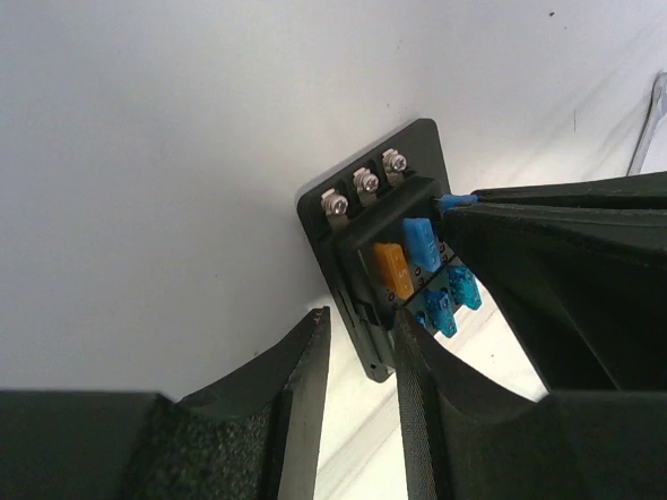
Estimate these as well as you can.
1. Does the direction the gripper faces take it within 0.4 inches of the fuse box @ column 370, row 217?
no
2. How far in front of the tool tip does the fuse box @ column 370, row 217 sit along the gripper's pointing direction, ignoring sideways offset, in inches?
around 0.9 inches
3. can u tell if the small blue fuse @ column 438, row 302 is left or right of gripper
right
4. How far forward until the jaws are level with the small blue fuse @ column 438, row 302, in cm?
around 1.0 centimetres
